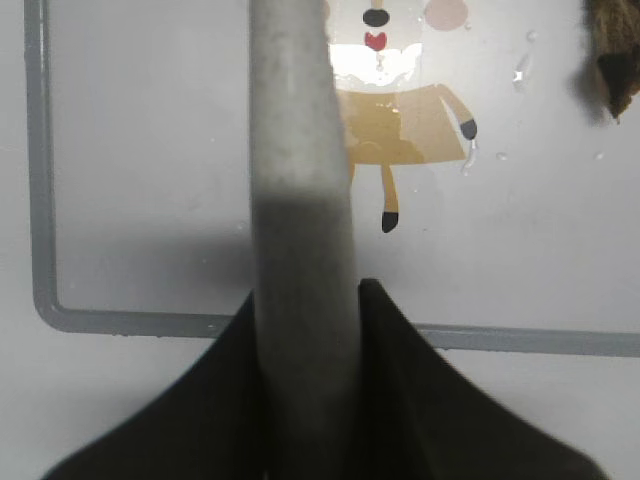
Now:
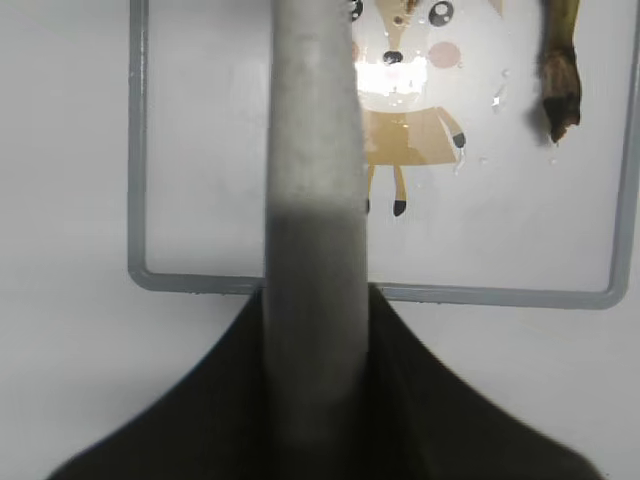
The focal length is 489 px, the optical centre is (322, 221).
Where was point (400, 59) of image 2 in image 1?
[386, 20]
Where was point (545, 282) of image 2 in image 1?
[585, 317]
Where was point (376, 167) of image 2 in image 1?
[357, 167]
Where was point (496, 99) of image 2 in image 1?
[518, 73]
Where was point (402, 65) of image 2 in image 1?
[389, 28]
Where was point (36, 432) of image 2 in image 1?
out of view
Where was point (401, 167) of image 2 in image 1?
[391, 167]
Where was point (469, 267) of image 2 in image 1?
[483, 298]
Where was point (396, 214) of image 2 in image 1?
[385, 230]
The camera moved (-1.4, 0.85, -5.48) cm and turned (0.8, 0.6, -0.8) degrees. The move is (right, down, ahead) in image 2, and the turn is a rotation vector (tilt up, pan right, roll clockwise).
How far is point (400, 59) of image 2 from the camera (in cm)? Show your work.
In image 1: (386, 20)
Lens distortion: small
With the camera's turn undone = (386, 20) rotated by (-0.8, -0.6, 0.8) degrees = (383, 29)
Shift in y = 29 - 59 = -30 px
Pixels from centre = 29 - 221 = -192 px
Depth = (focal length · move down - pixels from centre · move ahead) / shift = (489 · 0.85 - (-192) · (-5.48)) / (-30) = (415.65 - 1052.16) / (-30) = -636.51 / (-30) = 21.2 cm
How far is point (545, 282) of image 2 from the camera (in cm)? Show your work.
In image 1: (585, 317)
Lens distortion: small
With the camera's turn undone = (585, 317) rotated by (-0.8, -0.6, 0.8) degrees = (578, 327)
Shift in y = 327 - 282 = 45 px
Pixels from centre = 327 - 221 = 106 px
Depth = (focal length · move down - pixels from centre · move ahead) / shift = (489 · 0.85 - 106 · (-5.48)) / 45 = (415.65 - (-580.88)) / 45 = 996.53 / 45 = 22.1 cm
